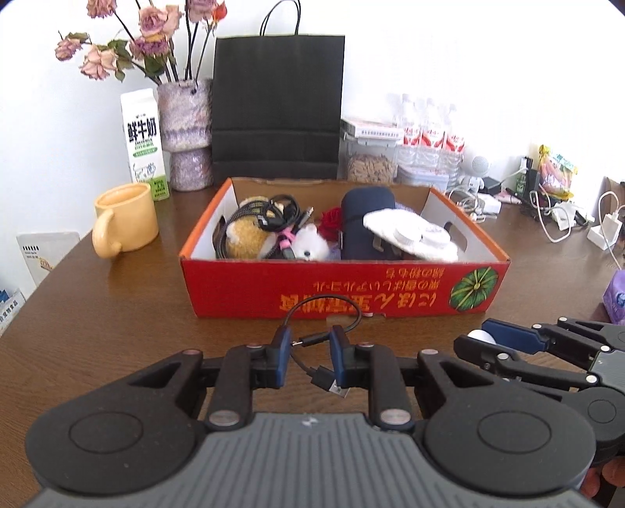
From the camera's point of view, is the spot at (x=329, y=193) or the spot at (x=361, y=297) farther away?

The spot at (x=329, y=193) is the farther one.

Which has the lower depth value, the spot at (x=234, y=42) or the spot at (x=510, y=446)?

The spot at (x=510, y=446) sits closer.

How far from the camera would you say the spot at (x=345, y=466) is? A rough figure will do.

About 4cm from the camera.

What's the camera's distance to the spot at (x=433, y=237)? A rough figure will do.

Around 30cm.

